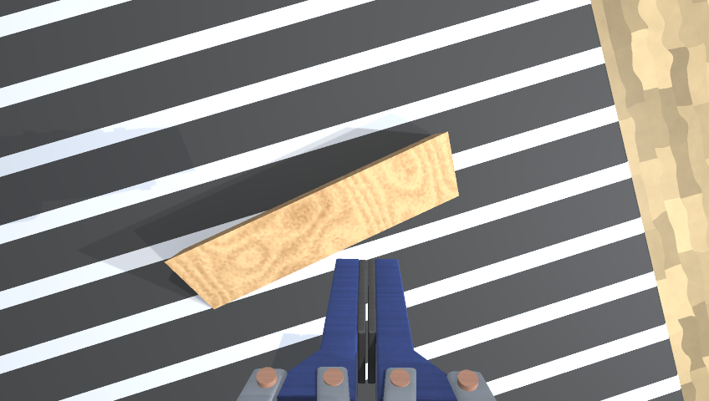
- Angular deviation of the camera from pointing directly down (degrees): 7
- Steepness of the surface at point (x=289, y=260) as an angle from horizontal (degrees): 40
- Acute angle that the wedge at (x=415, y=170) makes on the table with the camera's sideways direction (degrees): 25
